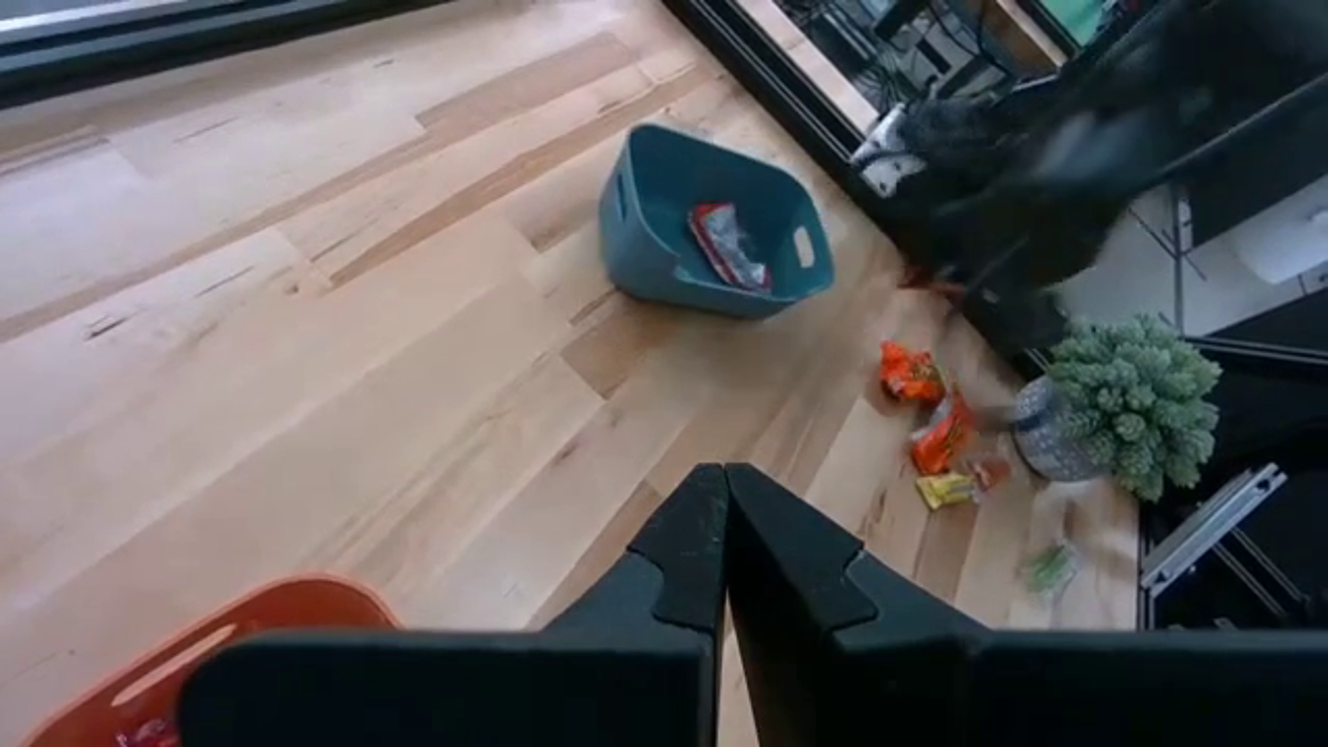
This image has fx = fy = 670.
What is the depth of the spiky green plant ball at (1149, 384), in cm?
51.3
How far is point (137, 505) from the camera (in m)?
0.250
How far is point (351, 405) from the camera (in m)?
0.309
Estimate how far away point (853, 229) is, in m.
0.615
